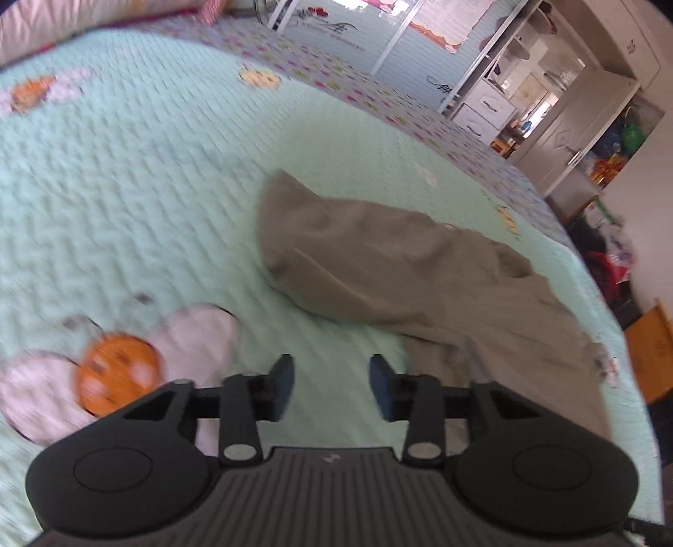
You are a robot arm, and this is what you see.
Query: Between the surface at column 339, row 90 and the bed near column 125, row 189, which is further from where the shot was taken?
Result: That's the surface at column 339, row 90.
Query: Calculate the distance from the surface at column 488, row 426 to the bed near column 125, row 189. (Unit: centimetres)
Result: Best guess: 26.0 centimetres.
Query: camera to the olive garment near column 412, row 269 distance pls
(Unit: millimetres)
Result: It's roughly 273 millimetres from the lens.
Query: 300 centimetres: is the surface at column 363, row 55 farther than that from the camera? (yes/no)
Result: No.
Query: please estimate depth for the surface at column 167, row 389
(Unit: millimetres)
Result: Its depth is about 83 millimetres.
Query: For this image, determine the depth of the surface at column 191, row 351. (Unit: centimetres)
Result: Close to 15.8 centimetres.
